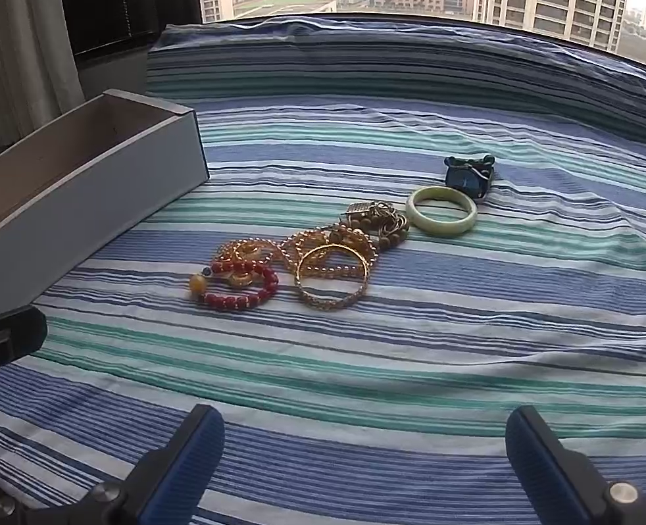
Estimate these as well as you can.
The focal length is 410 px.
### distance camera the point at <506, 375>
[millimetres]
273 millimetres

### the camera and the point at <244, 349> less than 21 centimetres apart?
No

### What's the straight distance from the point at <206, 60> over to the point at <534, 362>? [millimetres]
783 millimetres

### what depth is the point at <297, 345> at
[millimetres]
314 millimetres

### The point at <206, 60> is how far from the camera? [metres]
0.731 metres

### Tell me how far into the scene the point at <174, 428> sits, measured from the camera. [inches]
10.5 inches

